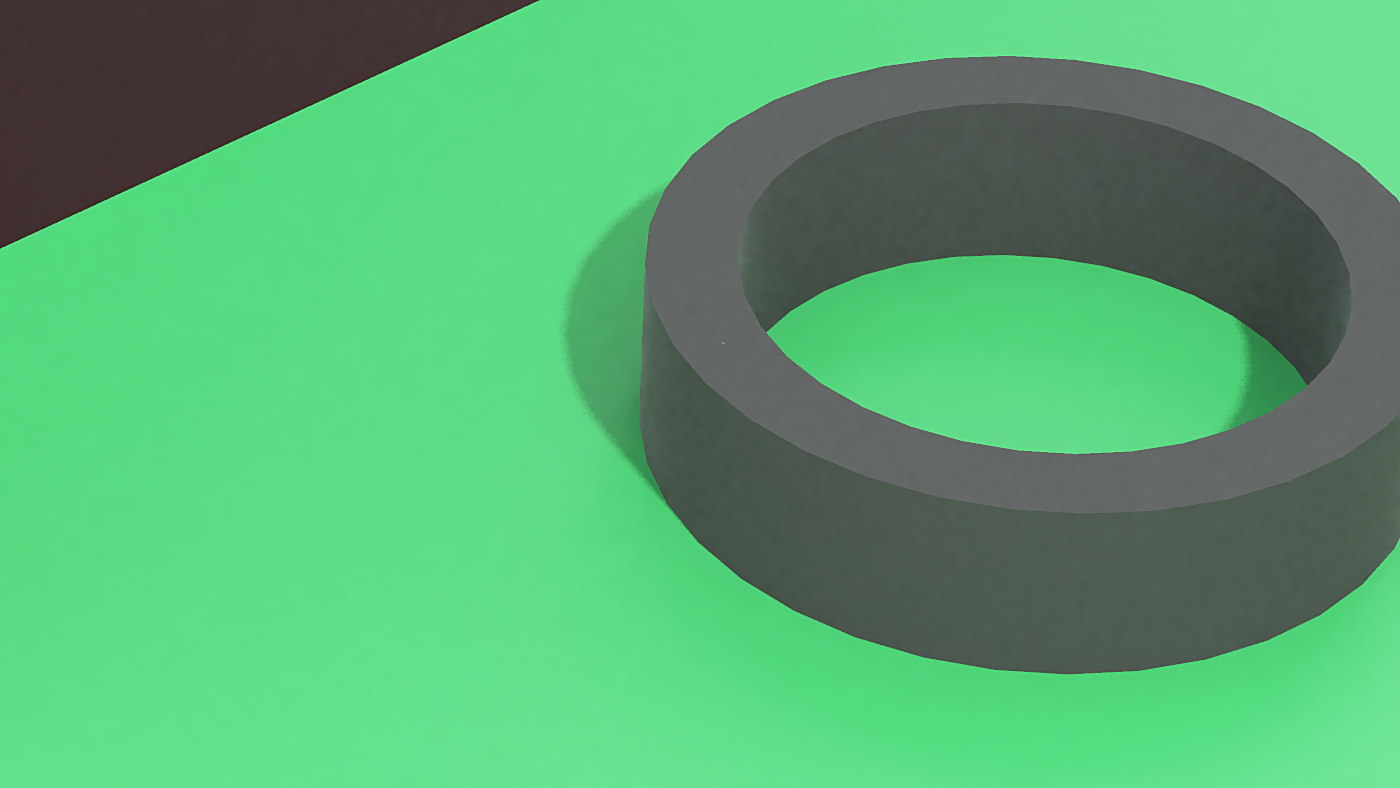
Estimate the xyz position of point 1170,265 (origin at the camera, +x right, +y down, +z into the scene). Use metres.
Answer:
(0.062, -0.017, 0.629)

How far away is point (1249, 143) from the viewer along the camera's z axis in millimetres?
616

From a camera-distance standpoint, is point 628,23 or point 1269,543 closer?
point 1269,543

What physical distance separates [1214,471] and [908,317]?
75mm

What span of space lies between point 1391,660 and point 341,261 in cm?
15.1

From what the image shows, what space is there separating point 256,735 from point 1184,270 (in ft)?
0.491

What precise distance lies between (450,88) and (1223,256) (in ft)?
0.372

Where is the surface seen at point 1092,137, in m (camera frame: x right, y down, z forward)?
(0.051, -0.033, 0.623)

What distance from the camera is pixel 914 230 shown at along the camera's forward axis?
630mm

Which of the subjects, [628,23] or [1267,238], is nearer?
[1267,238]

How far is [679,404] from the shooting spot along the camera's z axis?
0.578 m

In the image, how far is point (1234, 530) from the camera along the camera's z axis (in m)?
0.558

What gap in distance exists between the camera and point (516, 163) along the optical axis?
0.649m

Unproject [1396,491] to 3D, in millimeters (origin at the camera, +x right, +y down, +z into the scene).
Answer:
(85, 12, 580)

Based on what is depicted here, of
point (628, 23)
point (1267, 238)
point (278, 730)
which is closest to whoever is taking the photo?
point (278, 730)

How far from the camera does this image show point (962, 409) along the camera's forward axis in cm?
60.7

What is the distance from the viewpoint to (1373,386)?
1.881ft

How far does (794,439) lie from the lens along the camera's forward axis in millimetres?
560

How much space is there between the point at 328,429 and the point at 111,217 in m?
0.056

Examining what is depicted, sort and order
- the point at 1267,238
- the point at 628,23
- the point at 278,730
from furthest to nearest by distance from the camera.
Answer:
the point at 628,23 → the point at 1267,238 → the point at 278,730

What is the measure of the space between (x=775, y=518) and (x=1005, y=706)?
0.116 ft

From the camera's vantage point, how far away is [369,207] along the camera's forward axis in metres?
0.639
